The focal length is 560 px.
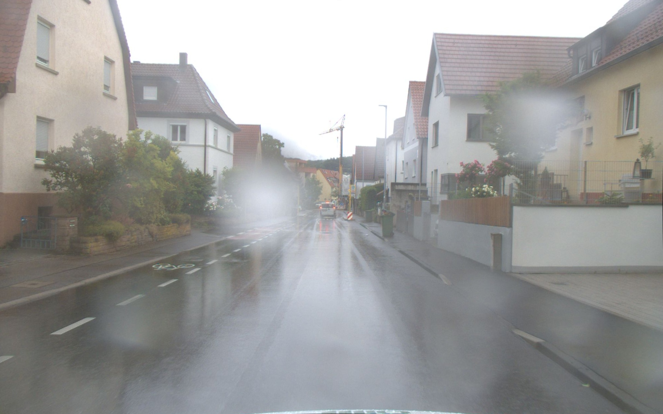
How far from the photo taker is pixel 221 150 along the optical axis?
41.6m

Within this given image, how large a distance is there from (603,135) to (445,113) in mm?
12569

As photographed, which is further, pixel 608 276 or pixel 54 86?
pixel 54 86

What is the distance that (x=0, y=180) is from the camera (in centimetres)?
1485

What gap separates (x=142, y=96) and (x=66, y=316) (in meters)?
26.5

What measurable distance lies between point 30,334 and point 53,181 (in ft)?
14.7

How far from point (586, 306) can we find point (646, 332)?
5.91 feet

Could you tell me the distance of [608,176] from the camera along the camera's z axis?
17.3 metres

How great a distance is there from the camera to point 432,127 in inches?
1324

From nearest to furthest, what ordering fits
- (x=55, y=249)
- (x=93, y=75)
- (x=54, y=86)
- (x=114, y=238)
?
(x=55, y=249)
(x=114, y=238)
(x=54, y=86)
(x=93, y=75)

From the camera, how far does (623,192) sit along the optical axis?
15.4 meters

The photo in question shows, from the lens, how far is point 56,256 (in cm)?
1464

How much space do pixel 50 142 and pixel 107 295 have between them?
5166mm

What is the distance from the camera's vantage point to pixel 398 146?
5758 centimetres

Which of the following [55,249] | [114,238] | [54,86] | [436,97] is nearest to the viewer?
[55,249]

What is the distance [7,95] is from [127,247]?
17.4 ft

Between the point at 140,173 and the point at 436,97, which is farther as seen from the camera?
the point at 436,97

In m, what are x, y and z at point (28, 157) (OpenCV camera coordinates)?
(-8.83, -1.26, 15.96)

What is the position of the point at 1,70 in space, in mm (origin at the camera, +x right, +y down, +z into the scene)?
(-8882, -3379, 14785)

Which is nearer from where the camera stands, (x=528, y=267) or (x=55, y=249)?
(x=528, y=267)

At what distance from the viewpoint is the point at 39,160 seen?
55.5 feet

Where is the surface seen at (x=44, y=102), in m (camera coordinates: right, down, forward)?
(-8.78, -2.90, 16.72)

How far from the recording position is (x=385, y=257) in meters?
27.2
